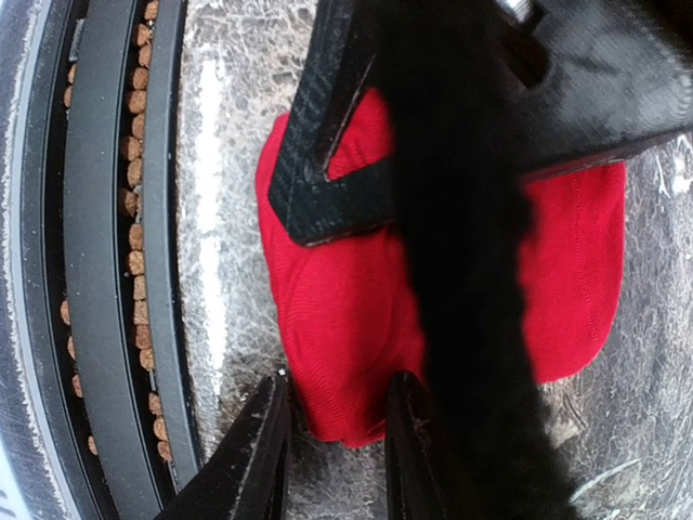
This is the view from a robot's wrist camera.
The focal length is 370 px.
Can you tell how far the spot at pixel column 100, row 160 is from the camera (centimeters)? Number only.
9.4
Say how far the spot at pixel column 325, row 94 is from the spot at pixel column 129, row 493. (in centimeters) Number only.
13.8
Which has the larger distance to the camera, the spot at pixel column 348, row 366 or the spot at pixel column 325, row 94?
spot at pixel column 348, row 366
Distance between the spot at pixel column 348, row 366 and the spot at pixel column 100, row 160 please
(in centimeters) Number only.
9.3
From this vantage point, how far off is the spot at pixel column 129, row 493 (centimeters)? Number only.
10.0
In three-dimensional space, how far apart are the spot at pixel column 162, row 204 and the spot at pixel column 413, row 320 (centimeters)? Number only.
7.6
